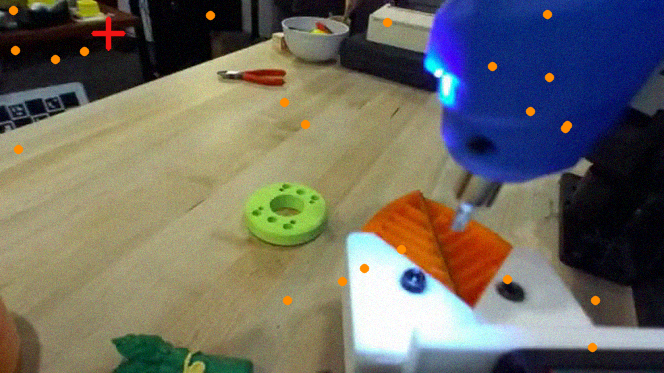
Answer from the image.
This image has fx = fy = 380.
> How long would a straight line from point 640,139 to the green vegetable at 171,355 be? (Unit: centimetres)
44.7 cm.
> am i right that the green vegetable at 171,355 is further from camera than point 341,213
No.
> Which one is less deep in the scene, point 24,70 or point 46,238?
Point 46,238.
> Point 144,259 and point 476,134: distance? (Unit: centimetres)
35.5 cm.
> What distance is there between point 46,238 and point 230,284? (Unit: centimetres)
19.2 cm.
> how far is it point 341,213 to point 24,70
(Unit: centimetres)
358.2 cm.
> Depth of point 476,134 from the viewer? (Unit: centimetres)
8.4 cm.
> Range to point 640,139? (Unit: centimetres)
35.6 cm.
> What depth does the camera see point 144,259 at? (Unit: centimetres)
36.1 cm.
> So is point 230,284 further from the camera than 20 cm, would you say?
Yes.
